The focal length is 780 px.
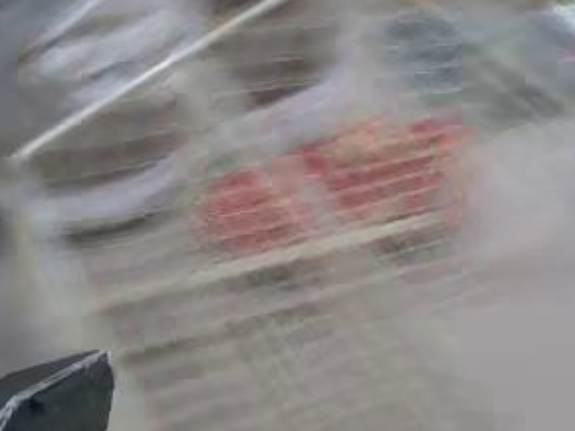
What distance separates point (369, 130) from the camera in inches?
16.02

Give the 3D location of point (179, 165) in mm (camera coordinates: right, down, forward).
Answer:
(-58, -26, 428)

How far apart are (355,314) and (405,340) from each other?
29mm

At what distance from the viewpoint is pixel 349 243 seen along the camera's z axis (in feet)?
1.318

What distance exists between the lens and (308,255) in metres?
0.388

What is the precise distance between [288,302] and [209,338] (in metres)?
0.044

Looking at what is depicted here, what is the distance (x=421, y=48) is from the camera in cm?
59.7

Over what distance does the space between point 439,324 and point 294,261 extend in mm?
84

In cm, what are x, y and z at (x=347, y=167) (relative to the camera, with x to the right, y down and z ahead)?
(3.0, -2.3, 39.4)

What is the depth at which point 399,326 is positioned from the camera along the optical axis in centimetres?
39.3

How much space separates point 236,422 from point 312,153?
0.143 meters

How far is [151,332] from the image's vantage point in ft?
1.211

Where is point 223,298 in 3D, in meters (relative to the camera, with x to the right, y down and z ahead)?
(-0.031, 0.041, 0.373)

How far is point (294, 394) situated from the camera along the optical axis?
0.352m

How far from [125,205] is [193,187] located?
0.165 feet

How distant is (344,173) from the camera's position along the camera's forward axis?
39.4cm

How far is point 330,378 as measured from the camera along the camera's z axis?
1.190ft
